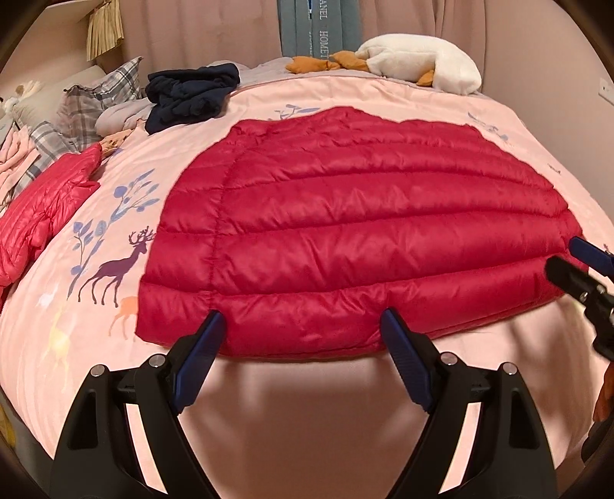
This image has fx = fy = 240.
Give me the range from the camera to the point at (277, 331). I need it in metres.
Depth: 0.115 m.
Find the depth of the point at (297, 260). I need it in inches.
Estimated at 4.6 in.
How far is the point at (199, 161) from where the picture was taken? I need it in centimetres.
18.8 cm, roughly.
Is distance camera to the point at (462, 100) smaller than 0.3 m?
No
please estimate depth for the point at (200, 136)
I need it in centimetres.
45.6 cm, roughly.
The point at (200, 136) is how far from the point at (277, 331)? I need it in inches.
That's roughly 19.9 in.
